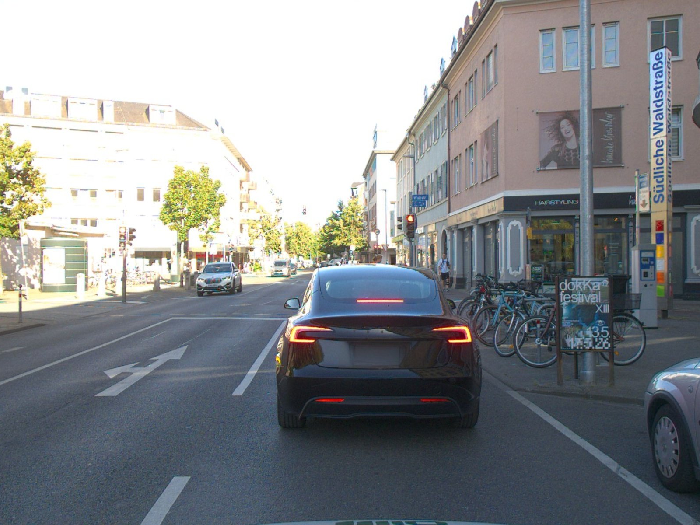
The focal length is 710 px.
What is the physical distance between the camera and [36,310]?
2411cm

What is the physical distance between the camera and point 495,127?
94.9 ft

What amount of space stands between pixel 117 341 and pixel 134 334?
1.39m

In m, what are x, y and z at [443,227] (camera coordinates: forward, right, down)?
(41.87, 5.58, -1.98)

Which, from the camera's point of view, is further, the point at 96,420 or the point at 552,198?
the point at 552,198

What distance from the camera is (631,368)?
31.4 ft

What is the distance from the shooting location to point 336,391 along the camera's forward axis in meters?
5.74

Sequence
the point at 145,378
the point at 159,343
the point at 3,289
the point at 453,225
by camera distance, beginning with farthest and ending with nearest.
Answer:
1. the point at 453,225
2. the point at 3,289
3. the point at 159,343
4. the point at 145,378

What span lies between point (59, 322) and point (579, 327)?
16.0 m

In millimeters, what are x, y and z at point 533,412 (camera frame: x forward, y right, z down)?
(7197, 1878, 1456)

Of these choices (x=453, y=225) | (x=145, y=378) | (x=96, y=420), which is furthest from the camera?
(x=453, y=225)

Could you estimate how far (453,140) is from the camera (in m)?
38.4

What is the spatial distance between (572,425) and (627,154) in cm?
2166

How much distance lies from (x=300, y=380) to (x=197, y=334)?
967cm

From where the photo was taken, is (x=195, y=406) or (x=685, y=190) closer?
(x=195, y=406)

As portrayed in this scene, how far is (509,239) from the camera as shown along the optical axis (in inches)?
1072

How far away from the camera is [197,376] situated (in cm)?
945

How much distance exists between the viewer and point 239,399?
7797 millimetres

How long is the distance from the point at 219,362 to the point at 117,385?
7.02 ft

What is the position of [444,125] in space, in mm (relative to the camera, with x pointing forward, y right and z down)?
(42108, 5644, -7792)

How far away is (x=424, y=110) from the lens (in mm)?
46973

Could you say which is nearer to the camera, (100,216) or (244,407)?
(244,407)

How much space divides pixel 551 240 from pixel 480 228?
3.22 meters
